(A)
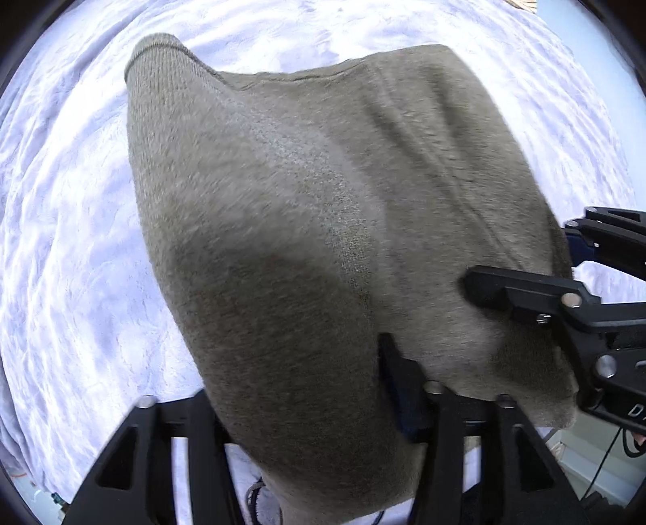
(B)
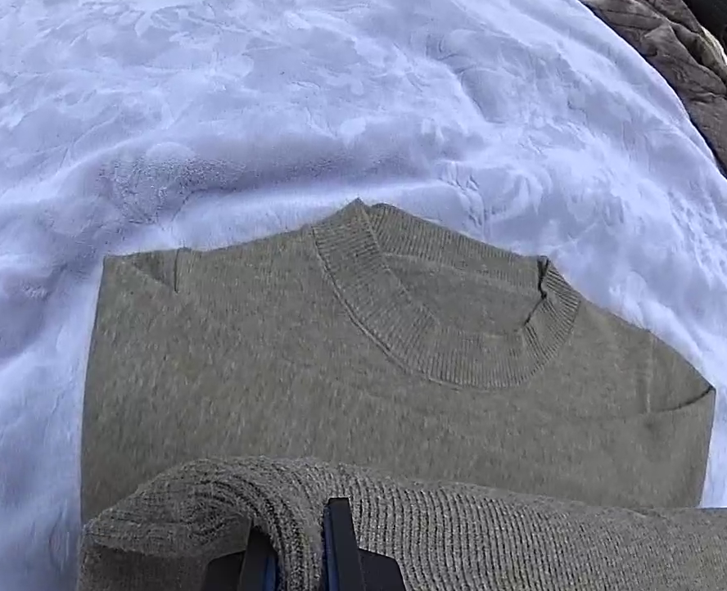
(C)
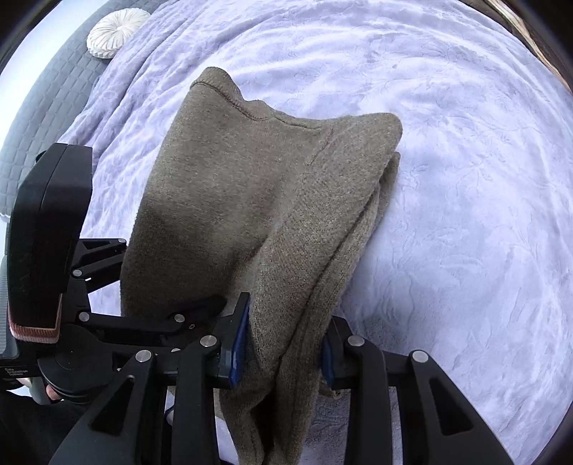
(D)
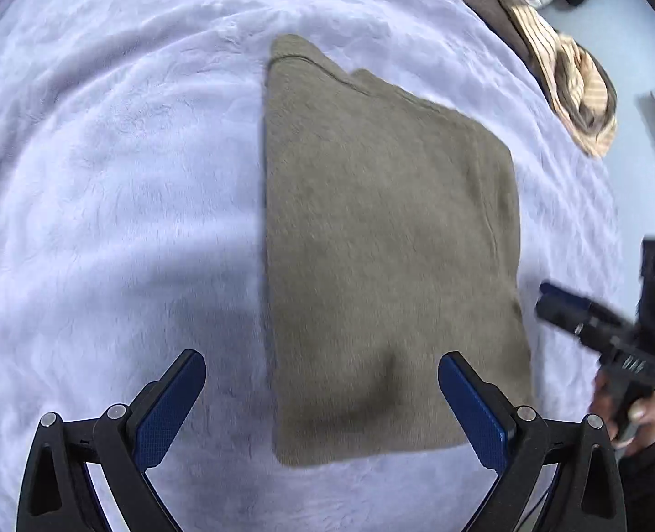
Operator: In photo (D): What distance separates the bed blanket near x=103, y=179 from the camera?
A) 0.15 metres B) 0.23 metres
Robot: A)
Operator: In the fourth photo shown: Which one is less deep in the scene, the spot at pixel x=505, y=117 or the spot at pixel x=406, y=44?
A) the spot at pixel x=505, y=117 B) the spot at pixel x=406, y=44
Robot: B)
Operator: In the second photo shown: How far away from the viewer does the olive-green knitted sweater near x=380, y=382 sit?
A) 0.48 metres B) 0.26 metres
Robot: B)
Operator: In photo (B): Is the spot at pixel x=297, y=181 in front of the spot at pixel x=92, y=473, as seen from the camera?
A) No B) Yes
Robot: A)
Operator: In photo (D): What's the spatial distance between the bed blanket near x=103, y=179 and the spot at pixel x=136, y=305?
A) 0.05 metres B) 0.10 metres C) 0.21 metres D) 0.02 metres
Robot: B)
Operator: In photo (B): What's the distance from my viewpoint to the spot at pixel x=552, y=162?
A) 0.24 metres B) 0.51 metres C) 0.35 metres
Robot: C)
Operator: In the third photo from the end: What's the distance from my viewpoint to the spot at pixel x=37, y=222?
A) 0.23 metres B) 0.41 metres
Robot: A)
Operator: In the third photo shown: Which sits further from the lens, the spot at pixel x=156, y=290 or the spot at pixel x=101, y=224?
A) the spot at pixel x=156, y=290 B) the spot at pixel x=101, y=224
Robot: B)
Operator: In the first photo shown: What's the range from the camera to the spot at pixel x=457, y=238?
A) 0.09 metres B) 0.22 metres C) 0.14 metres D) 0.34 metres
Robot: C)
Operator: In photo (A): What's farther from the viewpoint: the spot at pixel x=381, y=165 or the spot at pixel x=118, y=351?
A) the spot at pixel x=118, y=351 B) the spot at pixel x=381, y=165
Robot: A)
